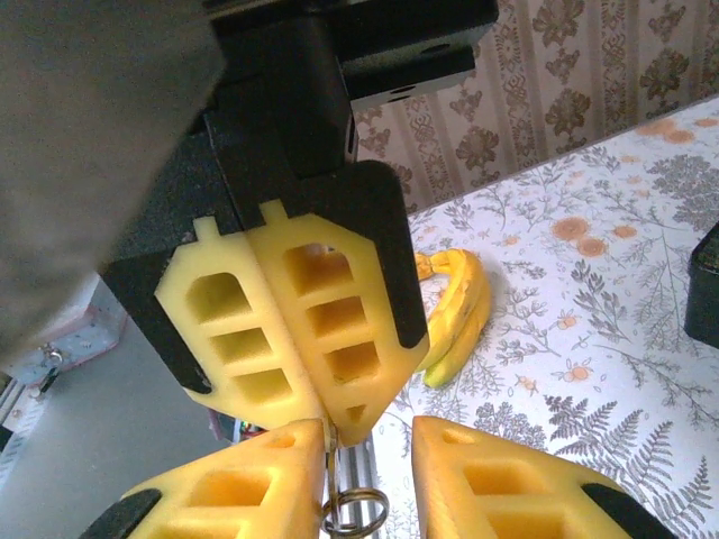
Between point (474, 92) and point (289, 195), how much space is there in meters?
0.634

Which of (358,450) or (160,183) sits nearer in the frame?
(160,183)

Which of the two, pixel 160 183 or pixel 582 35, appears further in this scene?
pixel 582 35

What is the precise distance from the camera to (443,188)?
2.354ft

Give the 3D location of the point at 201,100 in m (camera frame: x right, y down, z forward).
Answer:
(-0.023, -0.024, 0.062)

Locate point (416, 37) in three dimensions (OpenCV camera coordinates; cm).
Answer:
(1.0, -4.3, 8.1)

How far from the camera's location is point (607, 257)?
458mm

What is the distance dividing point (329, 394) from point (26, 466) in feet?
2.236

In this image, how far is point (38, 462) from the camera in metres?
0.563

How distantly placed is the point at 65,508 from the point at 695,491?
60.5 centimetres

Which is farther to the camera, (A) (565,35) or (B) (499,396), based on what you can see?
(A) (565,35)

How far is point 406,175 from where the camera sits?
2.286 ft

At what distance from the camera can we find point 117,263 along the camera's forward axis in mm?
72

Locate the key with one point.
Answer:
(354,513)

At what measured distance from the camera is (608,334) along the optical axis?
396 mm

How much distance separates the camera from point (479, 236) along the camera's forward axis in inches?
22.03

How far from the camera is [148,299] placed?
0.250 feet

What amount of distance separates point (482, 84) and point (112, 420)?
2.233ft
